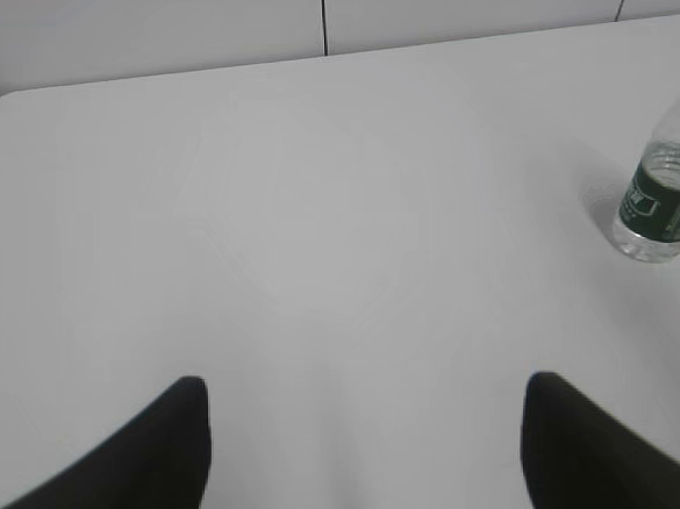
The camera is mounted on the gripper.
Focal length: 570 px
> In the direction the gripper is pointing, how far off is the cestbon bottle near [670, 179]? Answer in cm. No need to be exact.
Around 31cm.
> By how much, and which way, is the cestbon bottle near [670, 179] off to the side of the gripper? Answer in cm. No need to be exact.
Right 23cm.
